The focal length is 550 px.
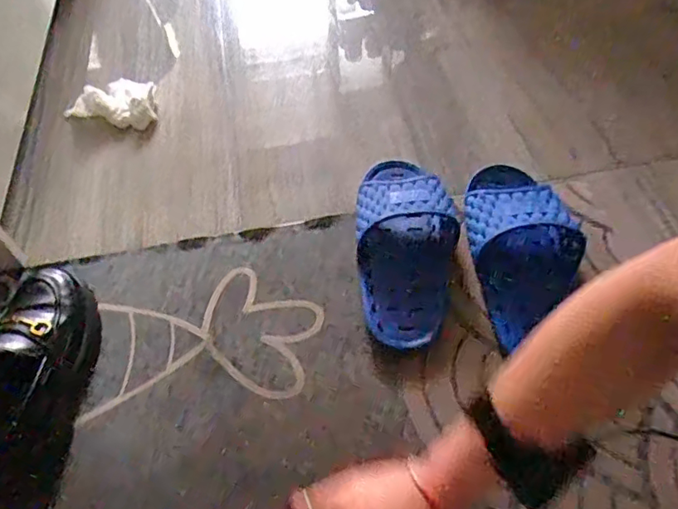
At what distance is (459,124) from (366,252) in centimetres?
27.6

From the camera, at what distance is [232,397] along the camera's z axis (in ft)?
1.837

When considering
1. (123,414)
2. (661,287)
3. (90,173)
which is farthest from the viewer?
(90,173)

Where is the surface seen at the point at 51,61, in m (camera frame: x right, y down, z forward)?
(-0.512, -0.344, 0.950)

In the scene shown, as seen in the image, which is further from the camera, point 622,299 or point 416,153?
point 416,153

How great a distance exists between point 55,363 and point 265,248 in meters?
0.263

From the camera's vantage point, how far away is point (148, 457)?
523mm

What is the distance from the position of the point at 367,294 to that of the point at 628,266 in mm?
293

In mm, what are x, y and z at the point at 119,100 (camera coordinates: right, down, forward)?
(-339, -239, 834)

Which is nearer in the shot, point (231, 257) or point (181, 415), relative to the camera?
point (181, 415)

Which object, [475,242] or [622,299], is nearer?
[622,299]

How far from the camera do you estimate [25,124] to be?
0.883 metres

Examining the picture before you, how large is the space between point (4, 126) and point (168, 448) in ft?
2.081

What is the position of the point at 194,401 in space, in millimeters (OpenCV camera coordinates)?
(-149, 151, 558)

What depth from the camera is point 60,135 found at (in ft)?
2.759

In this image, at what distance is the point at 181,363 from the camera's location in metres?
0.582

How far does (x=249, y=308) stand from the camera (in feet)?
2.023

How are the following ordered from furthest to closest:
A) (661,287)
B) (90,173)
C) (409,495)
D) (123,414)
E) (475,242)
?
(90,173) → (475,242) → (123,414) → (409,495) → (661,287)

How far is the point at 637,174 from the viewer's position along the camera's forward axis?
729 mm

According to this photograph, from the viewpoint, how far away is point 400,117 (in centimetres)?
80.5

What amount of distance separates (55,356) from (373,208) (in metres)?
0.378

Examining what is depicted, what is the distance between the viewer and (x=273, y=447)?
1.740ft

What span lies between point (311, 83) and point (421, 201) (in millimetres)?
297
